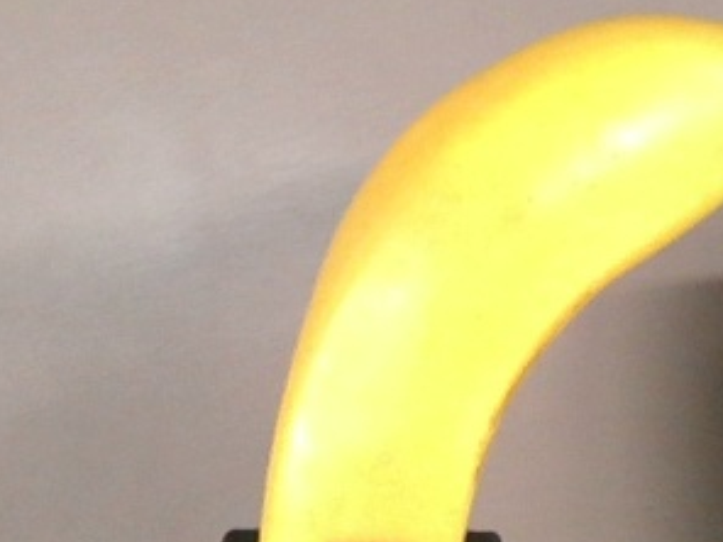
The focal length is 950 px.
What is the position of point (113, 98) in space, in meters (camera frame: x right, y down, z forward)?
(-0.092, -0.065, 0.360)

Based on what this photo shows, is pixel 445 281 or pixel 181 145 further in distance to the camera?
pixel 181 145

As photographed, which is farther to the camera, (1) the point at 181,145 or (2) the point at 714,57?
(1) the point at 181,145

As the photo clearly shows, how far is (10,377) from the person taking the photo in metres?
0.383

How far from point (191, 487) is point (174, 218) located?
0.339 feet

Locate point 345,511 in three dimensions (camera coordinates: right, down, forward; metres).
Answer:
(-0.002, 0.034, 0.135)

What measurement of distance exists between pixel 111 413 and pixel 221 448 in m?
0.046

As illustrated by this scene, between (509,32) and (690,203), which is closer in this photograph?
(690,203)

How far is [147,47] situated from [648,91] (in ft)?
0.855

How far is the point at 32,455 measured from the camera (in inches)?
15.14

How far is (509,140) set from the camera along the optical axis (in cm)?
13.2

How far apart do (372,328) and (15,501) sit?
11.93 inches

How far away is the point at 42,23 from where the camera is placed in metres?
0.363

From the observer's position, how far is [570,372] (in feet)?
1.079

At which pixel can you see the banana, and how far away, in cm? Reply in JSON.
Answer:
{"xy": [460, 299], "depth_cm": 13.1}

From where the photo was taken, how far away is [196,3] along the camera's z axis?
34.8 centimetres

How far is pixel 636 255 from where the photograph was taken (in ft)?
0.448

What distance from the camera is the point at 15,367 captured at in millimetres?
382
